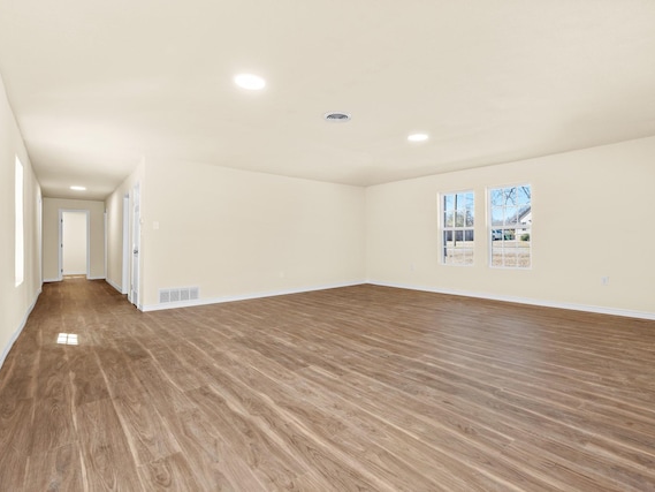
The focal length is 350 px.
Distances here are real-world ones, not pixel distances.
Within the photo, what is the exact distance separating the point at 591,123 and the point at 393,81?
2.63 metres

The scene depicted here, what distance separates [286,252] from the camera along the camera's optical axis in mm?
6955

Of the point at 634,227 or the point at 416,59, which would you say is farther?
the point at 634,227

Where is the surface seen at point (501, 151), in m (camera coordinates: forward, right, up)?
(5.01, 2.54, 1.38)

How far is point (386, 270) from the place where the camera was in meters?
7.99

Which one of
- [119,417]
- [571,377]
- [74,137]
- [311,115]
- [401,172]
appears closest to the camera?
[119,417]

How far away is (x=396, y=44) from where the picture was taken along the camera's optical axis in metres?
2.28

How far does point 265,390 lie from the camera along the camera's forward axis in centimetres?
251

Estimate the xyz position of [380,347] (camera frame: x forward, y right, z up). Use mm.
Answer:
(3458, 531, -1006)

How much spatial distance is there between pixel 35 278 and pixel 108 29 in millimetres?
6240

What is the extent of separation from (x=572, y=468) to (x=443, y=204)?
5.82 m

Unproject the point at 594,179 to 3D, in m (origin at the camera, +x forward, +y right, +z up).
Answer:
(4.83, 3.81, 0.95)

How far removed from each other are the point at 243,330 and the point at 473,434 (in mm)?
2927

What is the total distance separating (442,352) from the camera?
3.26 m

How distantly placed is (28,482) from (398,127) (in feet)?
12.9

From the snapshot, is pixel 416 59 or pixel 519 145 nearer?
pixel 416 59

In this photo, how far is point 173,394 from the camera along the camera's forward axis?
246 centimetres

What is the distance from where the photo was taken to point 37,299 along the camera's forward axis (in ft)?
22.3

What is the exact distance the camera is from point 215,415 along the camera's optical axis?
85.0 inches

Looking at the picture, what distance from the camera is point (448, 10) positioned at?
194cm

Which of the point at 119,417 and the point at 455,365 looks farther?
the point at 455,365

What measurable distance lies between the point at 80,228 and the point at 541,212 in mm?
13164

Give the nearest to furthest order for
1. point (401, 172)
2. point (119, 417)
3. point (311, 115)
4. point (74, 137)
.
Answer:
1. point (119, 417)
2. point (311, 115)
3. point (74, 137)
4. point (401, 172)
